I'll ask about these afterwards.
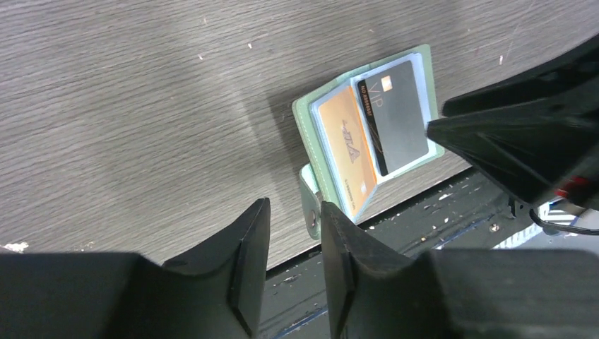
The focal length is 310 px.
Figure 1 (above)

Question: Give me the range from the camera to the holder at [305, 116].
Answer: About 190 millimetres.

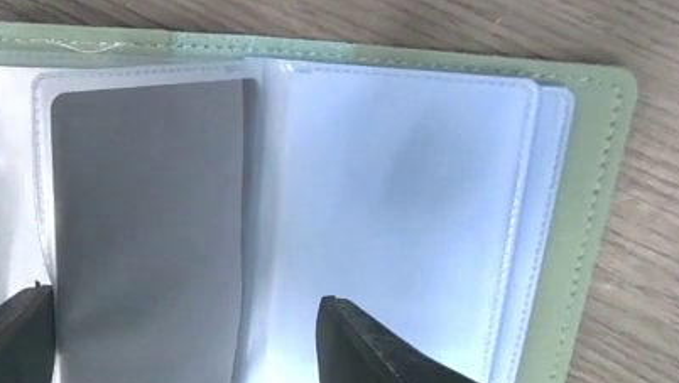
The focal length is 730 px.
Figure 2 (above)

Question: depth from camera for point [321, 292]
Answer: 184 millimetres from the camera.

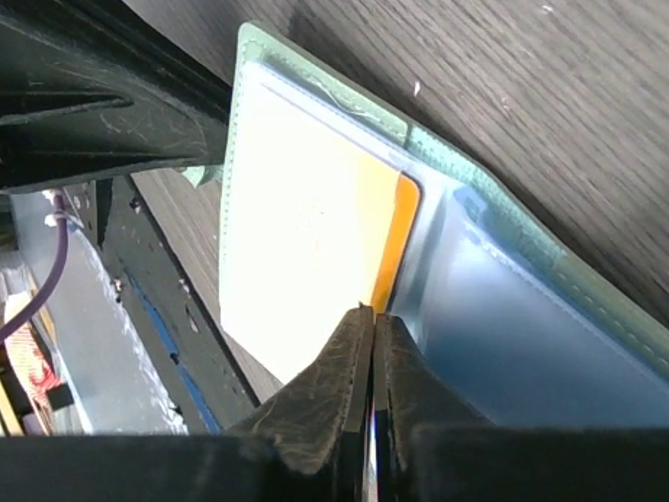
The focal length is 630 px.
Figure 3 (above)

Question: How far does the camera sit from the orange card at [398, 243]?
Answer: 140 millimetres or so.

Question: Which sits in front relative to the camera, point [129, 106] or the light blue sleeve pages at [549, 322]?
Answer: It's the light blue sleeve pages at [549, 322].

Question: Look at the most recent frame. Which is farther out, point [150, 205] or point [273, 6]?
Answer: Point [150, 205] is deeper.

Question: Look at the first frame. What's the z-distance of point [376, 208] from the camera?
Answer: Around 287 millimetres.

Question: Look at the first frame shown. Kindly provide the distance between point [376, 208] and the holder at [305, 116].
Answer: Around 137 millimetres, point to point.

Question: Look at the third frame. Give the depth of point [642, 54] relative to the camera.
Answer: About 90 millimetres from the camera.

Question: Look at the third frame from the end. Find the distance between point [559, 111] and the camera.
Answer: 145 millimetres, roughly.

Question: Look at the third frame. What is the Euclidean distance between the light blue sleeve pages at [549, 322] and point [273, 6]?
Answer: Close to 113 millimetres.

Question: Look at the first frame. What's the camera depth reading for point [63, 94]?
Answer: Close to 179 millimetres.

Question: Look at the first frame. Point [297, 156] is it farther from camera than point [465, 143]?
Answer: yes

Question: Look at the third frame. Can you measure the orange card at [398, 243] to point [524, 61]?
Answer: I'd say 49 millimetres.

